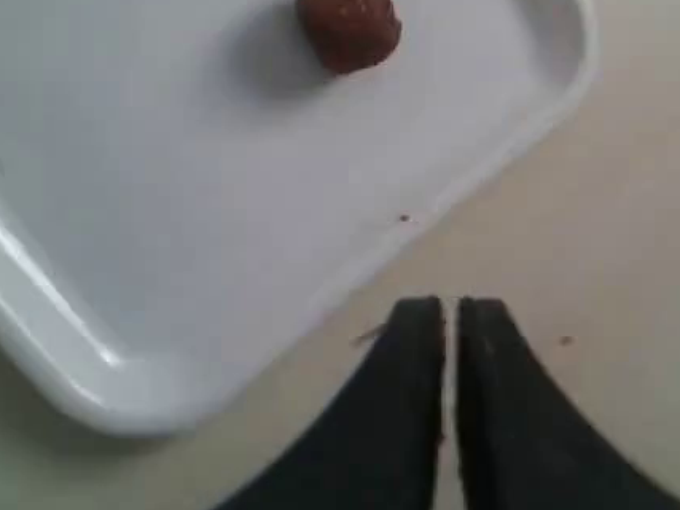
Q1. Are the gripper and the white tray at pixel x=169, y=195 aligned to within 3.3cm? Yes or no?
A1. no

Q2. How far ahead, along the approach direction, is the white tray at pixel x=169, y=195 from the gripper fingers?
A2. ~9cm

